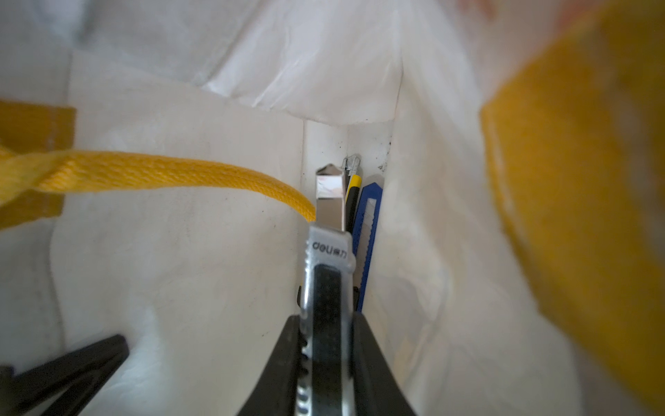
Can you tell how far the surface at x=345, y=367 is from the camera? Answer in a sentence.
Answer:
The depth of the surface at x=345, y=367 is 7.6 centimetres.
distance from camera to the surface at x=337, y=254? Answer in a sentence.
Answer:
The estimated depth of the surface at x=337, y=254 from the camera is 8.7 centimetres.
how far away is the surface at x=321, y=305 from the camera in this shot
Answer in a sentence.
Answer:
The surface at x=321, y=305 has a depth from the camera of 8.3 centimetres.
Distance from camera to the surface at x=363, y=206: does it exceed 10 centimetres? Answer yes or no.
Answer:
yes
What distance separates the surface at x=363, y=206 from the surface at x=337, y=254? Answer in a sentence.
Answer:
The straight-line distance between the surface at x=363, y=206 and the surface at x=337, y=254 is 14.0 centimetres.
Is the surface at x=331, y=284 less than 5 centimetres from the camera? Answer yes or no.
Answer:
no
